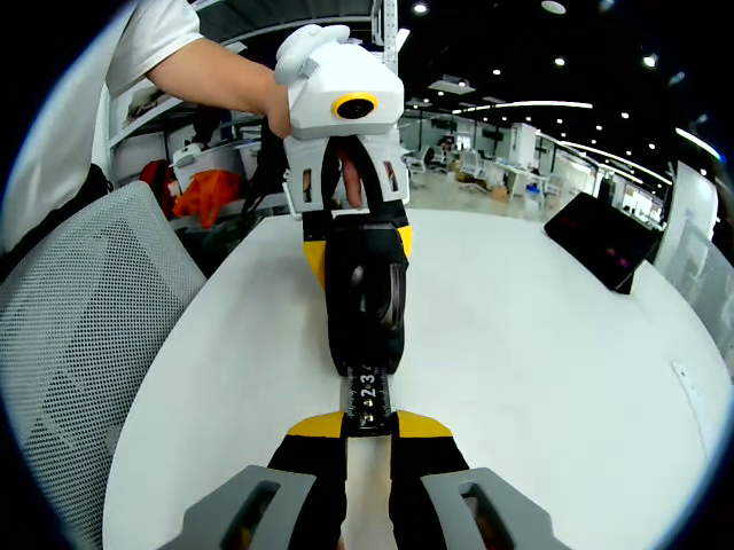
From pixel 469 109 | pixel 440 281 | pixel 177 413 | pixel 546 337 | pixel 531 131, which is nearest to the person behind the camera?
pixel 177 413

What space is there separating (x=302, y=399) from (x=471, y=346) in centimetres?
12.8

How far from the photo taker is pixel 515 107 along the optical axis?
3.418 meters

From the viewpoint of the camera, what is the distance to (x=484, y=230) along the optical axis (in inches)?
14.93

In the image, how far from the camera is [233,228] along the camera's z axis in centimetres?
116.0

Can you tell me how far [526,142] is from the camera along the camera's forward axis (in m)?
3.650

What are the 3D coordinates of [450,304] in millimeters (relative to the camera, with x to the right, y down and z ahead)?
(73, 11, 215)

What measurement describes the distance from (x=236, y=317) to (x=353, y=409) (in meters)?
0.144

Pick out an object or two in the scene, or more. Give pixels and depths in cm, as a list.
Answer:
- blade [368, 394]: 12.2 cm

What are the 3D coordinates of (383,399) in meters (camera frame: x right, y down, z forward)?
(0.007, 0.057, 0.120)

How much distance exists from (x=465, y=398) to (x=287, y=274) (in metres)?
0.213

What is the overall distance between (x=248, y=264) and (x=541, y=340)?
332mm

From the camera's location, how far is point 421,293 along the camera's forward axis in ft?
0.750

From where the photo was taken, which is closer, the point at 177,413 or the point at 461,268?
the point at 177,413

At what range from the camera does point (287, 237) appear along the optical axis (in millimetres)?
346

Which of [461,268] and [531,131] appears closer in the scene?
[461,268]

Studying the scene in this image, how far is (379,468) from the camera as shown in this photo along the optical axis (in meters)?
0.101

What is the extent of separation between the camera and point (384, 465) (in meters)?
0.103
